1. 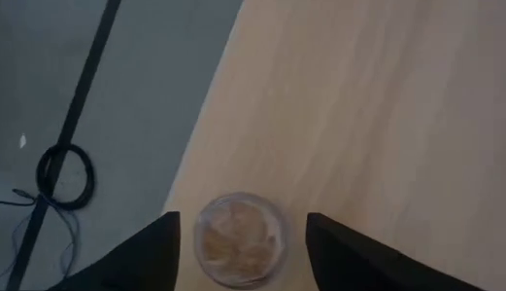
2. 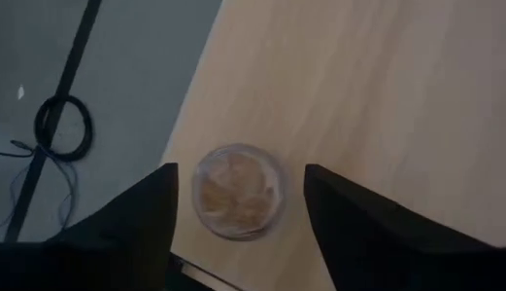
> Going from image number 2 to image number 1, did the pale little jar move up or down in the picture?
Down.
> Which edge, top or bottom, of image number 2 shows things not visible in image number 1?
Bottom.
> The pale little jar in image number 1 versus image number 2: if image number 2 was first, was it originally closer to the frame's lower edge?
No.
